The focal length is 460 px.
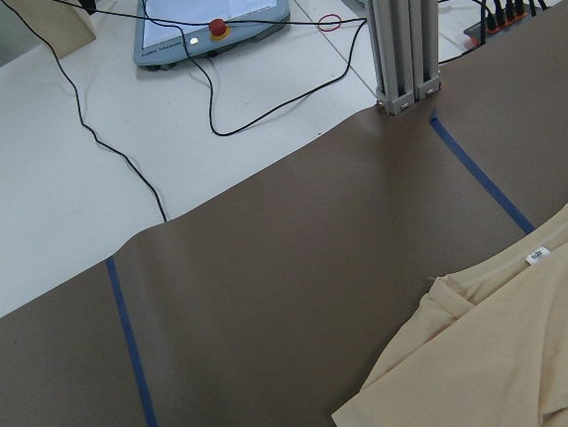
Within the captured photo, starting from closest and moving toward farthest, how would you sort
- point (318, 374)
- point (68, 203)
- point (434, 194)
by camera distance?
1. point (318, 374)
2. point (434, 194)
3. point (68, 203)

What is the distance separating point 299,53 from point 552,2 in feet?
1.268

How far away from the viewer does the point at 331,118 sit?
2.251ft

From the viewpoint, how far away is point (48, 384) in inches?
19.16

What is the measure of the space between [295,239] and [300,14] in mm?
502

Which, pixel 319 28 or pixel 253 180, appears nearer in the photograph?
pixel 253 180

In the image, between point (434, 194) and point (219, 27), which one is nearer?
point (434, 194)

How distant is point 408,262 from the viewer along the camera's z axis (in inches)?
17.18

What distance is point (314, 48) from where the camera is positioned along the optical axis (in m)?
0.765

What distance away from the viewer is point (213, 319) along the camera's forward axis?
1.533 feet

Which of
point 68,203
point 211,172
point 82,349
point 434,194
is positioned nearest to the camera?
point 434,194

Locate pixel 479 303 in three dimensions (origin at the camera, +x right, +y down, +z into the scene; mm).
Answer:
(174, 80, 402)

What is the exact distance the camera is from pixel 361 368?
15.93 inches

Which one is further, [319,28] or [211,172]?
[319,28]

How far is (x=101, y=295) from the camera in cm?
52.1

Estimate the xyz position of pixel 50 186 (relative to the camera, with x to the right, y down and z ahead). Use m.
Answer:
(-0.396, -0.046, 0.788)

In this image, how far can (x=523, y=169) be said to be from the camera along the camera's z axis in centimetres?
44.6

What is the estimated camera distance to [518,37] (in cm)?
52.4

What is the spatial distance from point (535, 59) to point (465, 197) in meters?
0.192

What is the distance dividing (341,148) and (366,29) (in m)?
0.327

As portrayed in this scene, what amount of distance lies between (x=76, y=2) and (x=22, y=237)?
0.473 meters

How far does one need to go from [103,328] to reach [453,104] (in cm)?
45.4

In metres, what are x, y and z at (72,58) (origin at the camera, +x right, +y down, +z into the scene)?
(-0.430, -0.317, 0.949)
